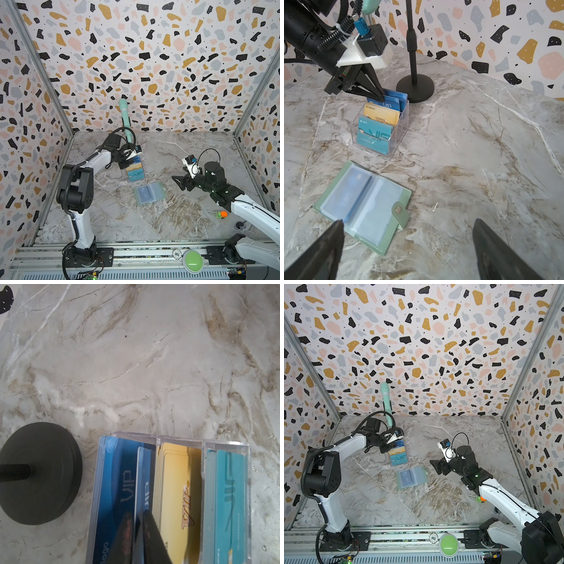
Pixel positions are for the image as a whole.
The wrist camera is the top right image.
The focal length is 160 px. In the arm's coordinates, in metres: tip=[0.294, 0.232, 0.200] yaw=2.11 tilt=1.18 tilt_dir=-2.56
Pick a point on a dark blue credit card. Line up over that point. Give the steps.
Dark blue credit card: at (355, 187)
Spot straight below the gripper: (420, 260)
Error right in the picture ≈ -0.117 m
Error up in the picture ≈ 0.105 m
Picture right, in the arm's axes = (cos(yaw), sin(yaw)) = (cos(2.11), sin(2.11)) = (-0.513, 0.858)
Picture up, in the arm's axes = (-sin(yaw), cos(yaw)) = (-0.858, -0.513)
Move = error right × picture right + error up × picture up = -0.117 × (-0.513, 0.858) + 0.105 × (-0.858, -0.513) = (-0.030, -0.154) m
New position = tip + move = (0.294, 0.232) + (-0.030, -0.154) = (0.264, 0.078) m
Distance to move = √((-0.030)² + (-0.154)²) = 0.157 m
Lined up already (within 0.02 m)? 0.157 ≥ 0.02, so no
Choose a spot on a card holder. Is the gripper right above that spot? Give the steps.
Card holder: at (398, 214)
Spot straight below the gripper: (420, 260)
Error right in the picture ≈ -0.029 m
Error up in the picture ≈ 0.050 m
Picture right, in the arm's axes = (cos(yaw), sin(yaw)) = (cos(2.11), sin(2.11)) = (-0.513, 0.858)
Picture up, in the arm's axes = (-sin(yaw), cos(yaw)) = (-0.858, -0.513)
Move = error right × picture right + error up × picture up = -0.029 × (-0.513, 0.858) + 0.050 × (-0.858, -0.513) = (-0.028, -0.051) m
New position = tip + move = (0.294, 0.232) + (-0.028, -0.051) = (0.266, 0.181) m
Distance to move = √((-0.028)² + (-0.051)²) = 0.058 m
Lined up (within 0.02 m)? 0.058 ≥ 0.02, so no
